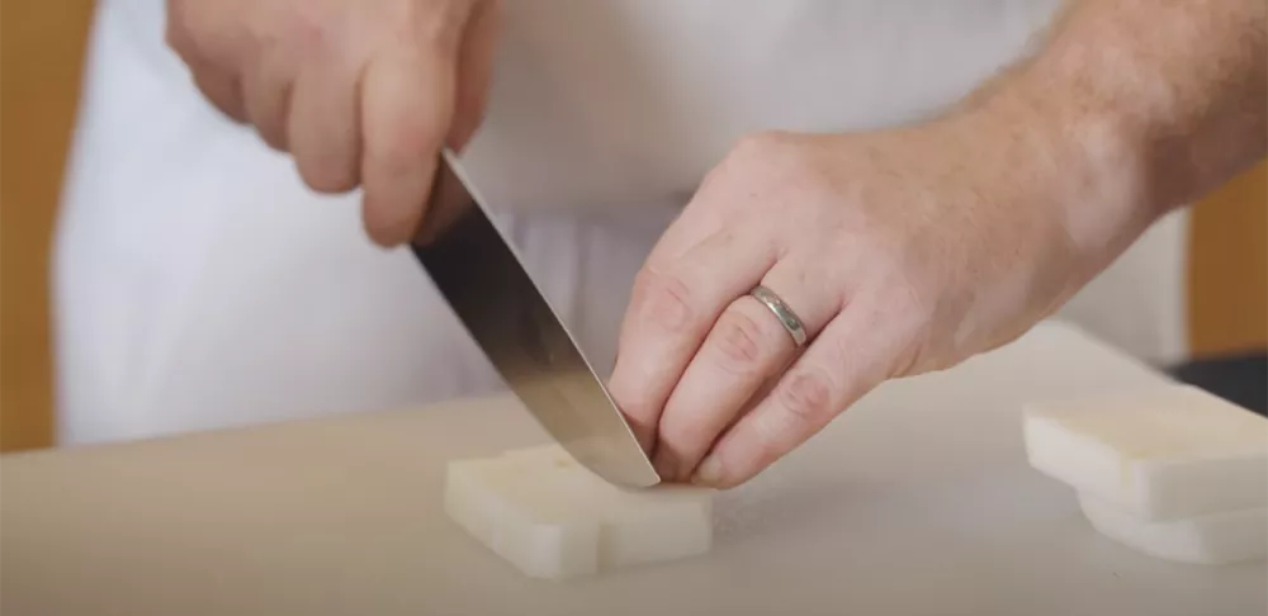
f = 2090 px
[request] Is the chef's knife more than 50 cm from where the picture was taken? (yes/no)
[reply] yes
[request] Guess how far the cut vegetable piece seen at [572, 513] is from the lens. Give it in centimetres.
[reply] 62
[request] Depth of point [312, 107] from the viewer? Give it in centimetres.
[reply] 68
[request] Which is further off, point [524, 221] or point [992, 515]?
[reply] point [524, 221]
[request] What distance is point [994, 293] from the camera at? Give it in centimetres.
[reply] 63
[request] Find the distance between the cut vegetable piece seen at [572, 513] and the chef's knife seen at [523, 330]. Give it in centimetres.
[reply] 7
